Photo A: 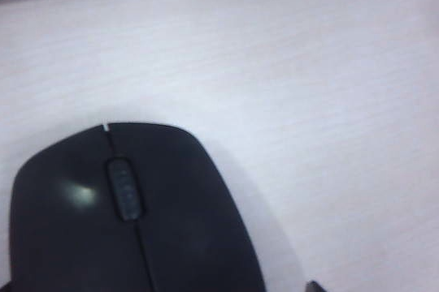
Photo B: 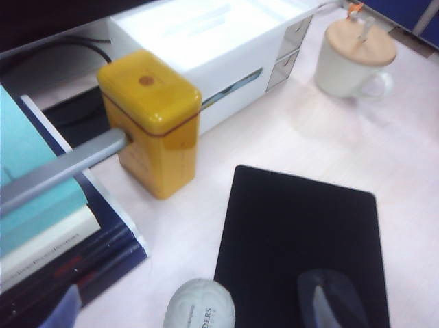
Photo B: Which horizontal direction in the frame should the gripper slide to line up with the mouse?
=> right
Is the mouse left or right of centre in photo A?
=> left
